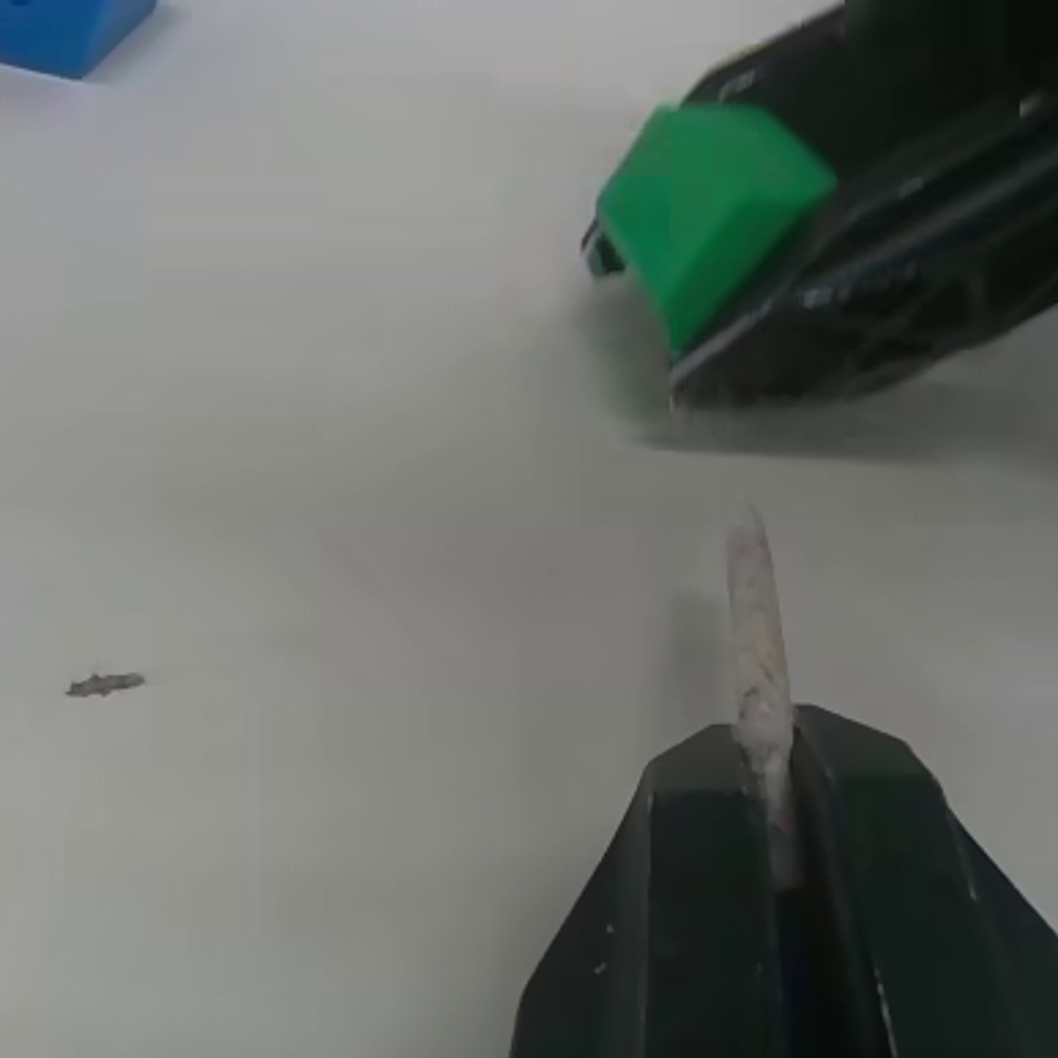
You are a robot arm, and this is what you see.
Q: The green block: how wide (m)? Roughly is fine.
A: Probably around 0.03 metres.
Q: Distance of the green block from the lens (m)? Roughly is fine.
A: 0.14 metres from the camera.
